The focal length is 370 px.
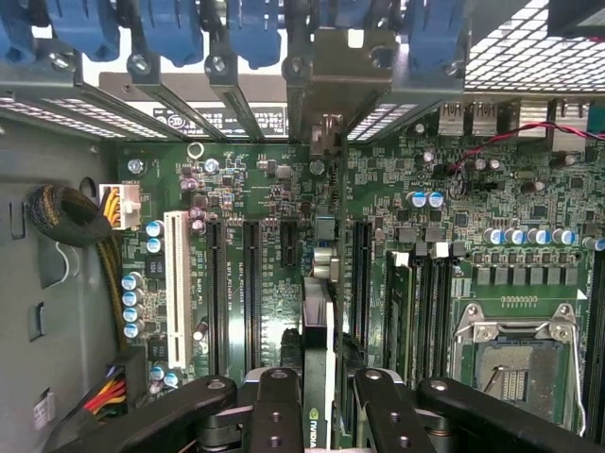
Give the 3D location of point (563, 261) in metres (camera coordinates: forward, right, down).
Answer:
(0.216, 0.154, 0.018)

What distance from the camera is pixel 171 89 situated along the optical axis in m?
0.106

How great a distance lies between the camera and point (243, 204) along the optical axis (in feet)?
0.684

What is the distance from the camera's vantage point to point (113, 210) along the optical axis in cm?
18.0

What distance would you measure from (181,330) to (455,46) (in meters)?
0.182

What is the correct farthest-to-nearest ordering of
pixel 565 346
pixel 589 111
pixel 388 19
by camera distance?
pixel 565 346, pixel 589 111, pixel 388 19

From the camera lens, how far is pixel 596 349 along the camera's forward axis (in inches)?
8.72

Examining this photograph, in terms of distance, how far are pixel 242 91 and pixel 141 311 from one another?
0.499ft

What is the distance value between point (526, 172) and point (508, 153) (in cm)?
1.6

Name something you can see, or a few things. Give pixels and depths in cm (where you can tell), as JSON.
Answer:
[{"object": "gpu", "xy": [319, 368]}, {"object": "motherboard", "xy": [285, 189], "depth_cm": 20.8}, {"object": "bare CPU socket", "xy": [516, 364], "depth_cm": 22.1}]

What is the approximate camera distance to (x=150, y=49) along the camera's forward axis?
8.8cm

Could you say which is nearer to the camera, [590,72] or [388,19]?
[388,19]

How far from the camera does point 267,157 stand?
20.6 centimetres

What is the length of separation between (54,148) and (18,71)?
0.075 meters

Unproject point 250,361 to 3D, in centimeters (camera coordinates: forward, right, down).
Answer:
(21.6, -2.9, 7.6)

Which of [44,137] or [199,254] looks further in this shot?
[199,254]

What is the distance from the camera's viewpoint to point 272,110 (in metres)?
0.139

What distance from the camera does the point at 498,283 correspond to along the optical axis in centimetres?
21.3
